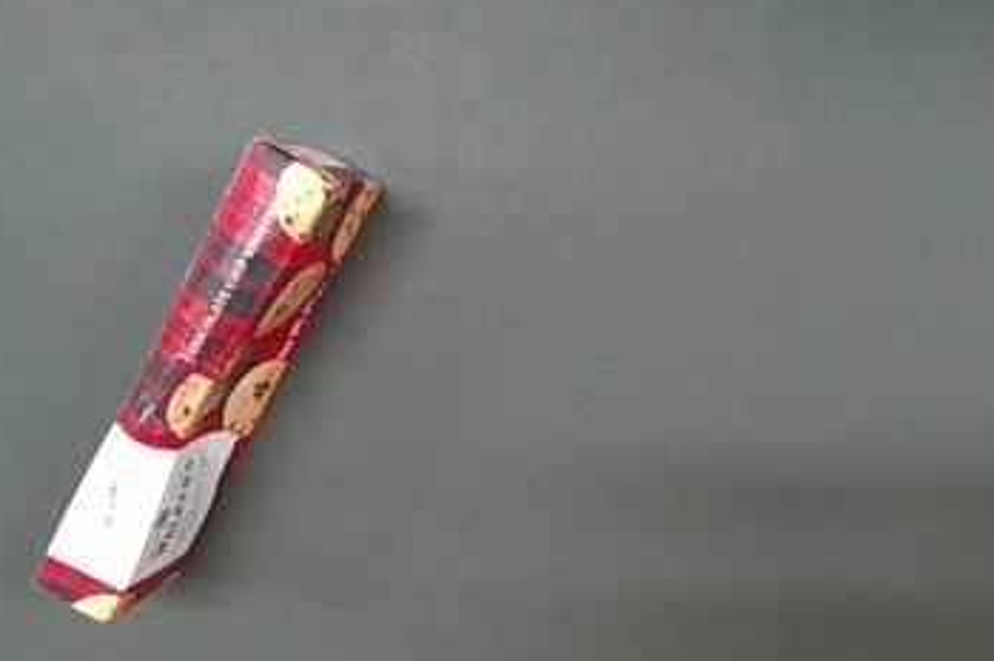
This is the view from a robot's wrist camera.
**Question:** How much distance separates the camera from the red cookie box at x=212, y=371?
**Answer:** It's about 0.473 m away.

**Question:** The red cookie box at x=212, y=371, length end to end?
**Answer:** 0.228 m end to end.

